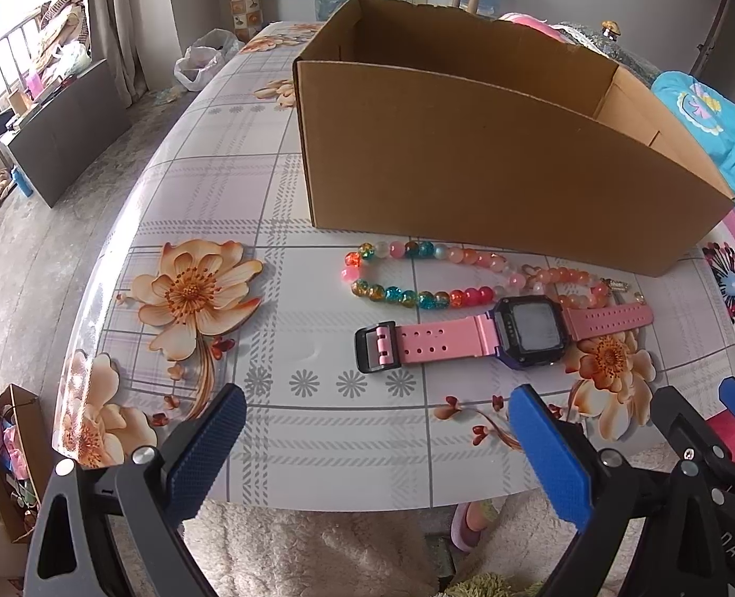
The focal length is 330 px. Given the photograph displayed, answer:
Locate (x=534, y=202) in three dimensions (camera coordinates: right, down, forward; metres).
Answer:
(0.096, -0.056, 0.163)

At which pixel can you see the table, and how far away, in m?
[279,420], 0.152 m

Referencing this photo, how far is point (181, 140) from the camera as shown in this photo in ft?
0.85

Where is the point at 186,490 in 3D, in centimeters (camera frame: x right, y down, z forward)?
(-4.6, 4.8, 6.2)

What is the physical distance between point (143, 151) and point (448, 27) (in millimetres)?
1300

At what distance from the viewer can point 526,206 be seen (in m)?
0.17

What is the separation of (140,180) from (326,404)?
26.0 cm

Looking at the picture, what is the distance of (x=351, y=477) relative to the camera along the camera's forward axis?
14.1 cm

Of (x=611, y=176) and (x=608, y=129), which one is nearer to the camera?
(x=608, y=129)

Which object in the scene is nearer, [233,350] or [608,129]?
[608,129]

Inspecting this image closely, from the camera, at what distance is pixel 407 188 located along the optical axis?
0.17m

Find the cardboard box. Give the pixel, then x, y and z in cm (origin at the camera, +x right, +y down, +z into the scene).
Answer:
(479, 167), at (5.7, -6.7, 14.8)

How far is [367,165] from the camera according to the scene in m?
0.16

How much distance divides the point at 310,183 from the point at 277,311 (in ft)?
0.24

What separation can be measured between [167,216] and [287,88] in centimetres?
21.5

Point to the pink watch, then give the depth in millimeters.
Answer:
(500, 333), 165 millimeters

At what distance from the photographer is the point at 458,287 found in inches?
7.50

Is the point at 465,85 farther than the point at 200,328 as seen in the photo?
No

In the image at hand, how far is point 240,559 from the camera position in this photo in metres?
0.13

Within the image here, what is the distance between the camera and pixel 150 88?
121.5 cm

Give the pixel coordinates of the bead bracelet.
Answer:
(426, 275)
